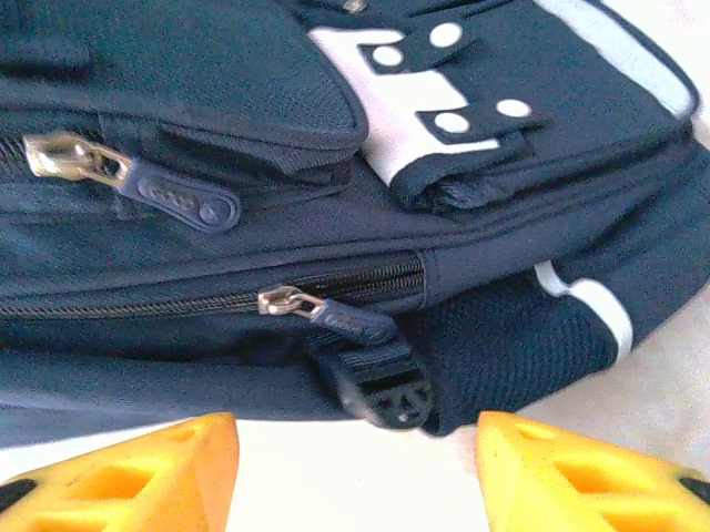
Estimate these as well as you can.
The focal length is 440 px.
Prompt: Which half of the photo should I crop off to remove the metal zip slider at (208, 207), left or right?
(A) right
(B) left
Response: B

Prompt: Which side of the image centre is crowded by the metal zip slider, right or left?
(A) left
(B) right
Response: A

